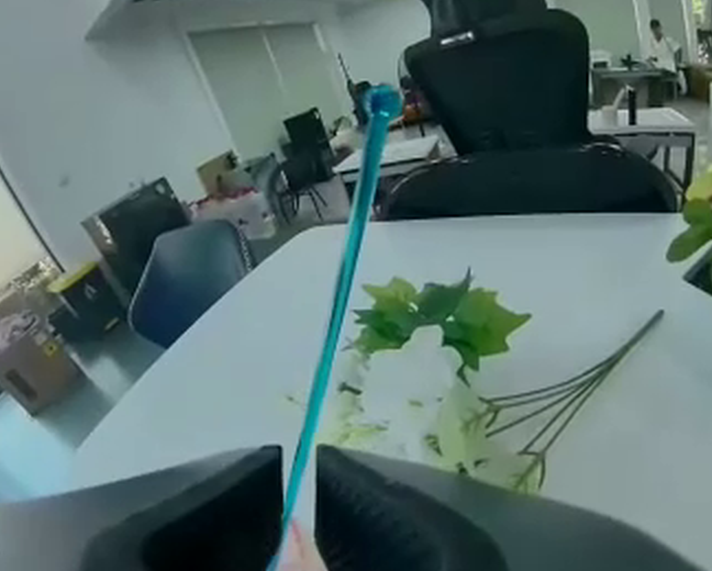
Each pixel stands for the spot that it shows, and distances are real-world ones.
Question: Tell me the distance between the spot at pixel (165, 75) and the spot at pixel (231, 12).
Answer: 155.0 centimetres

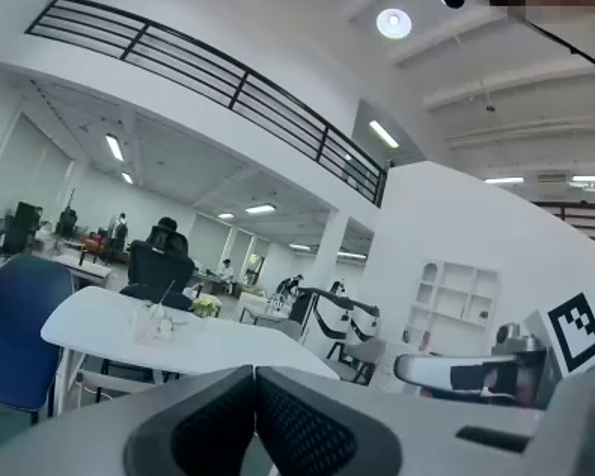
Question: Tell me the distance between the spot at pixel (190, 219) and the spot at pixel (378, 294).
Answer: 529.9 centimetres

